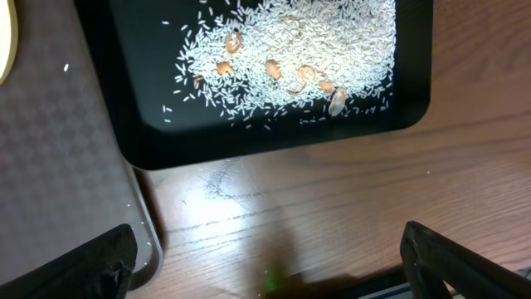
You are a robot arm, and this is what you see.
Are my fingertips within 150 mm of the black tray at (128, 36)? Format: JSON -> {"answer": false}
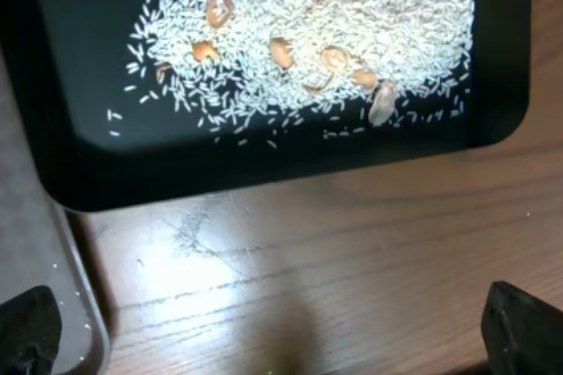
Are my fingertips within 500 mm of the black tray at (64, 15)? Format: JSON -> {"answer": true}
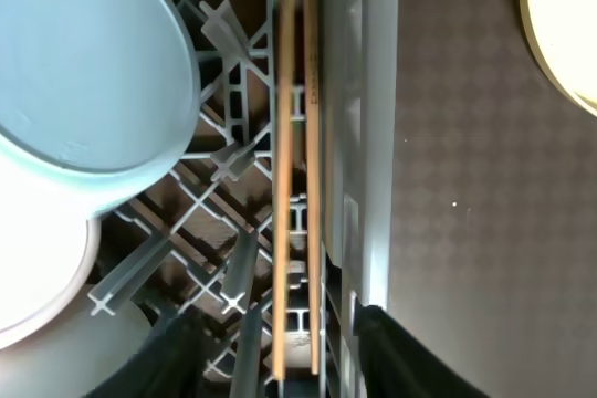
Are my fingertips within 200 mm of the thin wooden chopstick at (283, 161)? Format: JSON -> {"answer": true}
